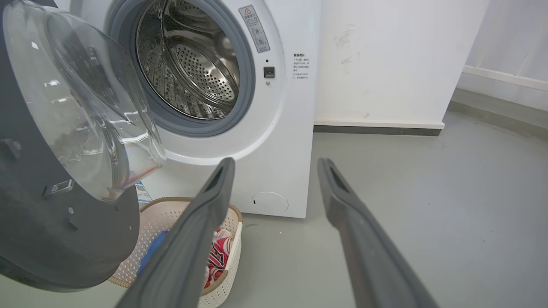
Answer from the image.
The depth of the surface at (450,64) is 88.9 cm.
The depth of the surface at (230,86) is 86.7 cm.
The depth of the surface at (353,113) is 106.7 cm.
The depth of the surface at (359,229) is 7.4 cm.
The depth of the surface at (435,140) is 105.2 cm.
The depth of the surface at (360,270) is 6.5 cm.
